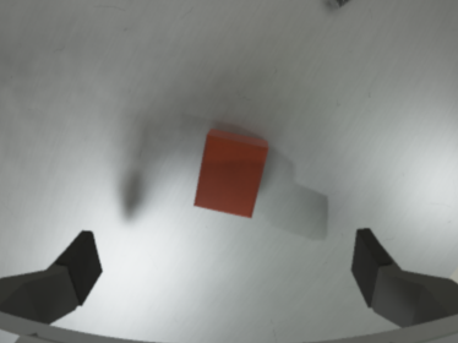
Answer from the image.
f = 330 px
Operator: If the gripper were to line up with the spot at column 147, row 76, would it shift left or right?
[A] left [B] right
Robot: A
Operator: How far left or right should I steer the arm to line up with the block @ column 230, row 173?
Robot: right 0.004 metres
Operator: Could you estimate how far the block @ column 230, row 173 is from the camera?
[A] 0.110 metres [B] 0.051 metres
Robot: A
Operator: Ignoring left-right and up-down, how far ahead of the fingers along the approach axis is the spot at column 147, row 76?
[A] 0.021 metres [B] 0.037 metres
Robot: A
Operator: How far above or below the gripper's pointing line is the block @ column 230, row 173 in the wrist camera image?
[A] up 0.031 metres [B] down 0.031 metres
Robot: A
